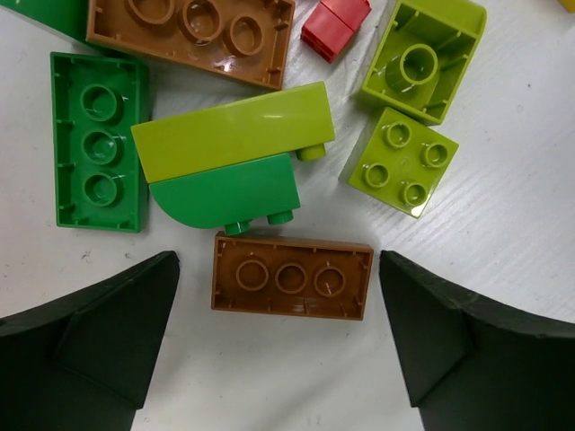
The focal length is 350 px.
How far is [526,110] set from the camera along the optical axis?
0.477 feet

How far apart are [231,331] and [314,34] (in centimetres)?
12.7

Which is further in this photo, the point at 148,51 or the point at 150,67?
the point at 150,67

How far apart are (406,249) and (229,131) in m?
0.093

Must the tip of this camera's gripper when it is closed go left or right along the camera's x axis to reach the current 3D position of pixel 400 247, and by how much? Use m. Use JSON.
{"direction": "right", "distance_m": 0.055}

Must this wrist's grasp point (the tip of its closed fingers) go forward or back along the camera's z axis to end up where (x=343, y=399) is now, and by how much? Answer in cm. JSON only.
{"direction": "forward", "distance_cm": 2.0}

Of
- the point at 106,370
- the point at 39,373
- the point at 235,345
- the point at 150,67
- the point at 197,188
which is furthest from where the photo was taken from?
the point at 235,345

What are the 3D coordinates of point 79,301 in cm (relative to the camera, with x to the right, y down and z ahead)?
(-5.5, 2.1, 9.1)

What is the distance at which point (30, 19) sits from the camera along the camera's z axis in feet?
0.313

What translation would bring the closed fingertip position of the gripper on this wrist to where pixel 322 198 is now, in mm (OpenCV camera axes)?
(19, -25, 0)

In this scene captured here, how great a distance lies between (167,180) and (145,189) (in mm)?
31

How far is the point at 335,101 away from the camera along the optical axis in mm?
142

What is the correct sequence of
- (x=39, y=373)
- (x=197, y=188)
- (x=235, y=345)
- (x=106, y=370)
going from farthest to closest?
(x=235, y=345) → (x=197, y=188) → (x=106, y=370) → (x=39, y=373)

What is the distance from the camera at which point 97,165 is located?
13.6 cm

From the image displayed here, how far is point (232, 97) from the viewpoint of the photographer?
0.139m

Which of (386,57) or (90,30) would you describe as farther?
(386,57)

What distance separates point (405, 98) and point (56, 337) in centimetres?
13.3

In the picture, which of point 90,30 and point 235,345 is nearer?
point 90,30

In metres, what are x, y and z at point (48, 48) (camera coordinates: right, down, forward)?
(-0.093, -0.066, 0.133)

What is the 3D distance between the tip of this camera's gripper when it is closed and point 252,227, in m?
0.017

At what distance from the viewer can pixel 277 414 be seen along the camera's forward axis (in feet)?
0.559

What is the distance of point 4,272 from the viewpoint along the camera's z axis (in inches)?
5.93

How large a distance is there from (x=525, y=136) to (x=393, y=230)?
0.068 m

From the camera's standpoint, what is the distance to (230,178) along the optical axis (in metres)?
0.116

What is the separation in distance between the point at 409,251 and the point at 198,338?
0.103 meters

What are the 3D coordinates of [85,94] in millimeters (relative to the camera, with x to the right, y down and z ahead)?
(-74, -46, 126)

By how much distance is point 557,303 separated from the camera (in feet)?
0.538
